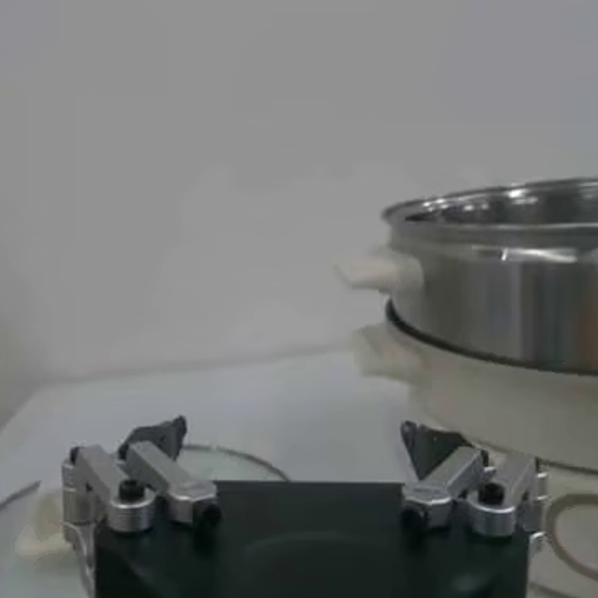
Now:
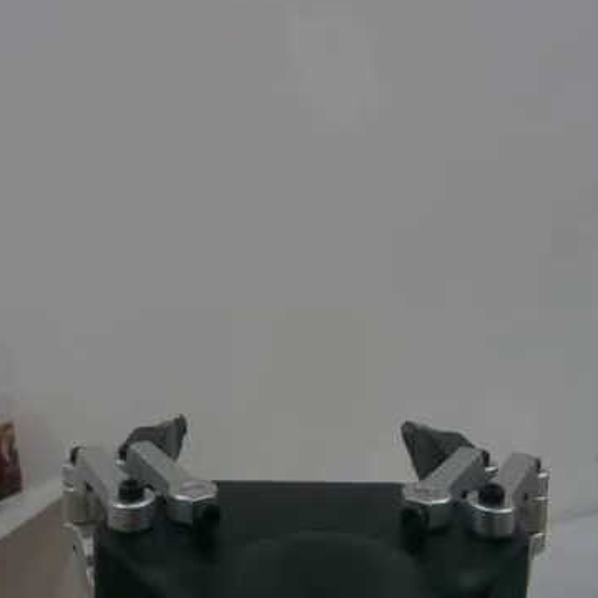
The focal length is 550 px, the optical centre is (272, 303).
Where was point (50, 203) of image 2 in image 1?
out of view
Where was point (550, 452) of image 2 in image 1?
[341, 290]
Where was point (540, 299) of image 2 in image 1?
[359, 151]
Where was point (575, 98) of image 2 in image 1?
out of view
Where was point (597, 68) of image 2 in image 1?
out of view
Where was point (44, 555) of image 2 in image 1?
out of view
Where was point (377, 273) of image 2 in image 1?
[215, 96]
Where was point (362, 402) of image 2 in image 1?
[183, 223]
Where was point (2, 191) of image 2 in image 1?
out of view
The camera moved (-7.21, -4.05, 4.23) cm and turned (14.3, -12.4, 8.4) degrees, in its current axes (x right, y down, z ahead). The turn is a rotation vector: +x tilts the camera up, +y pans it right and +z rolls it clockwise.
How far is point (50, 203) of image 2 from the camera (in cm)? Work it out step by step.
Match in image 1: out of view, so can't triangulate
Estimated depth ≈ 72.0 cm
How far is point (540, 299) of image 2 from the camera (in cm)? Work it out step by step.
Match in image 1: (359, 151)
Lens distortion: small
Corrected for the turn = (359, 151) rotated by (-14.3, 12.4, -8.4) degrees = (467, 268)
Shift in x = 467 - 540 = -73 px
Pixels from centre = 467 - 272 = 195 px
Depth = (focal length · move right - pixels from centre · move ahead) / shift = (550 · (-7.21) - 195 · 4.23) / (-73) = (-3965.5 - 824.85) / (-73) = -4790.35 / (-73) = 65.6 cm
